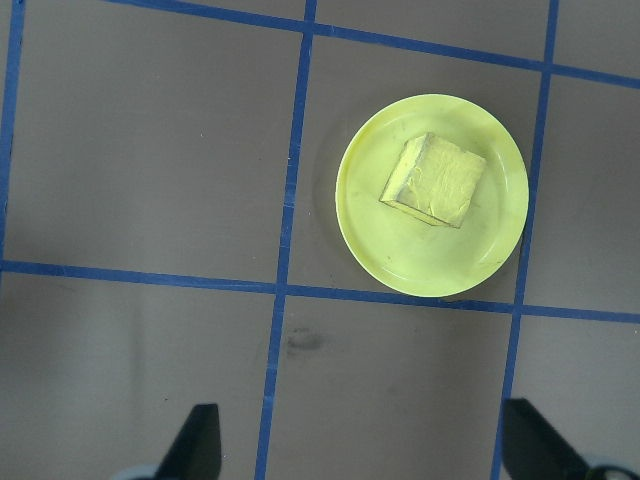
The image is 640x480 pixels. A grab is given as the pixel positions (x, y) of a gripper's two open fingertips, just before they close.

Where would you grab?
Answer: [[381, 166], [474, 198]]

